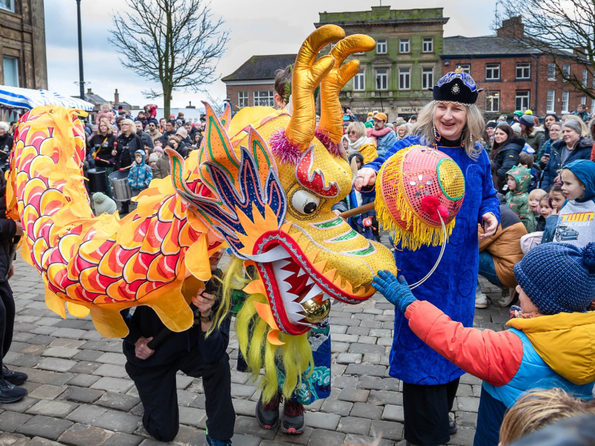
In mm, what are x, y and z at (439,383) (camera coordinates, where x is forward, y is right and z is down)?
(2808, 694, 784)

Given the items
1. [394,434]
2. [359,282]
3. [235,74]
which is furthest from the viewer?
[235,74]

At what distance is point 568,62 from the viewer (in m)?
27.0

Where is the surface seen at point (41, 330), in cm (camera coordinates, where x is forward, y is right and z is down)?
(528, -241, 102)

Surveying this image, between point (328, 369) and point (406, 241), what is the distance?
1264mm

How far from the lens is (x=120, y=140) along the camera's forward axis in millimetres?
11169

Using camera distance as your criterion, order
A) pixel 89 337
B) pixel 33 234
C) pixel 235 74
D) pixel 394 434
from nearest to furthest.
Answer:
pixel 33 234 < pixel 394 434 < pixel 89 337 < pixel 235 74

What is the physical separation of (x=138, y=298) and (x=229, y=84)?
45418 mm

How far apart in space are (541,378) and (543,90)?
151ft

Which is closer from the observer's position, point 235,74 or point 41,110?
point 41,110

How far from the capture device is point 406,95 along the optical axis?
43.7 metres

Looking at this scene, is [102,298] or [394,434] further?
[394,434]

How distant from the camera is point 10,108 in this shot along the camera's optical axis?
52.4ft

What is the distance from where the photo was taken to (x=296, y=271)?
89.6 inches

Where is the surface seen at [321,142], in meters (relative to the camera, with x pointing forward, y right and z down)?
(2.28, 0.10, -0.32)

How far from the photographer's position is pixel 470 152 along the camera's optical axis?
9.47 ft

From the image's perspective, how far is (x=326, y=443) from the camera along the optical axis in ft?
11.0

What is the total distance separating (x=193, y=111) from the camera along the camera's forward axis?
34088mm

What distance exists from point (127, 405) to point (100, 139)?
8.49 metres

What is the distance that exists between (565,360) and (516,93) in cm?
4599

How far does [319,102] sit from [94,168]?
9.73 metres

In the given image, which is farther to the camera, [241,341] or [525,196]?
[525,196]

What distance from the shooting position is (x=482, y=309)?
19.7 feet
